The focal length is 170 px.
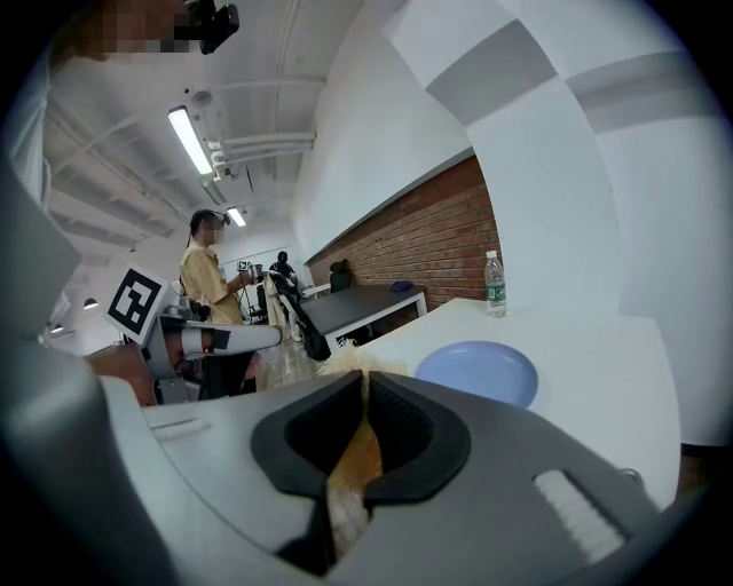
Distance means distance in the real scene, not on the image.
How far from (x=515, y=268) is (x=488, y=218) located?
0.323m

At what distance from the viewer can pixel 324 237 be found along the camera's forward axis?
2514 millimetres

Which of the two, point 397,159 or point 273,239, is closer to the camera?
point 397,159

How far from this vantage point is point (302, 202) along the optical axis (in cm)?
310.1

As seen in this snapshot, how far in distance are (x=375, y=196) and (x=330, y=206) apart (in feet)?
3.193

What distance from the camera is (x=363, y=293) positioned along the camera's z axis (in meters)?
1.592

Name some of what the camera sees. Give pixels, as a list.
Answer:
- yellow sponge (356, 450)

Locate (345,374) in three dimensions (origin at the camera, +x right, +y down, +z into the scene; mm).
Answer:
(-14, 56, 101)

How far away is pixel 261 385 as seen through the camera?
1.724 meters

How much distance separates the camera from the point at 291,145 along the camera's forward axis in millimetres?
1734

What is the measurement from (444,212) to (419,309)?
2.299ft

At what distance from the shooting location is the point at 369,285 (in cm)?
195.5

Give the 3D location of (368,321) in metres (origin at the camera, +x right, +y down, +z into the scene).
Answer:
(0.006, 0.207, 1.015)

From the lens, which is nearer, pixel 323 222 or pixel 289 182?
pixel 323 222

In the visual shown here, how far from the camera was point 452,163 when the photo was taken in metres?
0.666

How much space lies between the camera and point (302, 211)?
10.829 ft

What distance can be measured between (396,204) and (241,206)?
3901 millimetres

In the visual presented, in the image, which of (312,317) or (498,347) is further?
(312,317)
